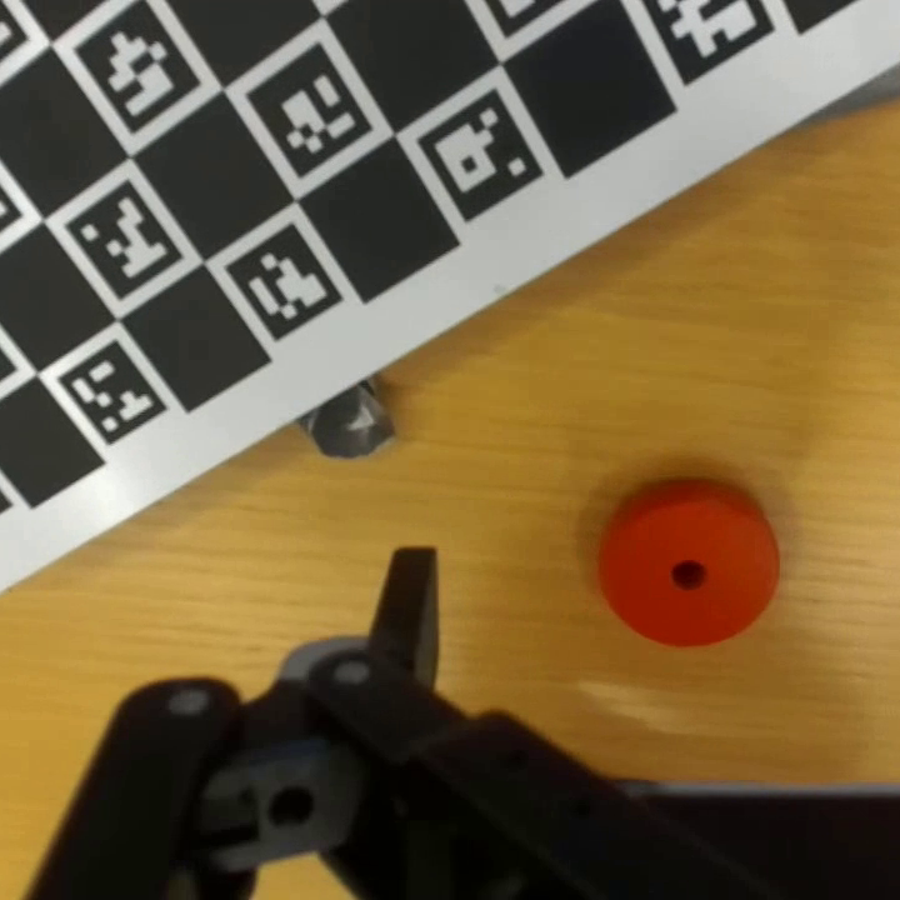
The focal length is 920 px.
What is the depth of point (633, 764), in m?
0.225
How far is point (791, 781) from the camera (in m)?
0.225
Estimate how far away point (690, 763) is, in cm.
22.4
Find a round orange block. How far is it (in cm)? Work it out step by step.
Pixel: (690, 555)
Edges: (596, 562), (779, 562)
Size in the image = 779 - 596 = 183 px
True size ≈ 3.7 cm
Depth = focal length · true size / size in the image = 920 · 3.7 / 183 = 18.6 cm
